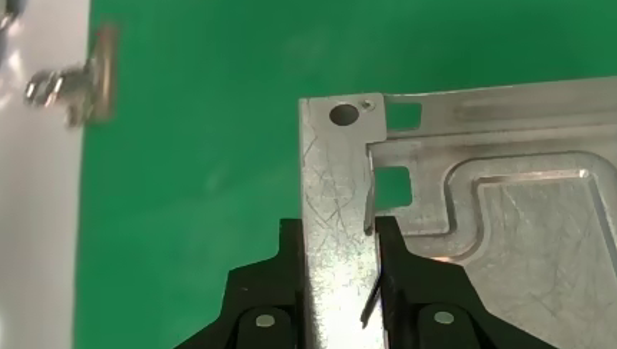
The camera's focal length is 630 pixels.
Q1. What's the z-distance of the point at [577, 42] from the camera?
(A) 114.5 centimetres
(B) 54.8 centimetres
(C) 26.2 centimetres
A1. C

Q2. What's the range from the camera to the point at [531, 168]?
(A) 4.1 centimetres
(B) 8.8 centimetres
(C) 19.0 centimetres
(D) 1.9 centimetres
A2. C

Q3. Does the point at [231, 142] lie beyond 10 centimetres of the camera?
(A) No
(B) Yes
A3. B

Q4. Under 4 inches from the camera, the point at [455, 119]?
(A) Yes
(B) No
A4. B

